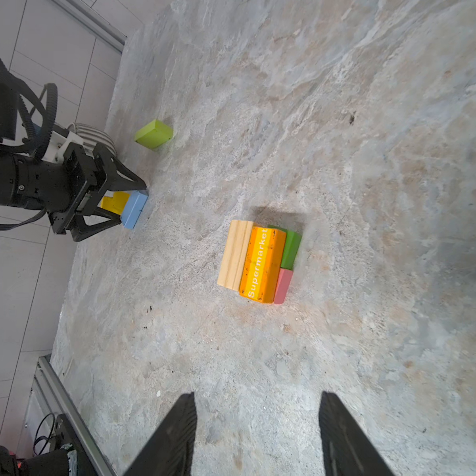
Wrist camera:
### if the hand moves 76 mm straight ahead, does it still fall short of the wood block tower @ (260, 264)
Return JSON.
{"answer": true}

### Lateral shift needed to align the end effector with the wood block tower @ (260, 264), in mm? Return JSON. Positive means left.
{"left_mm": -6}

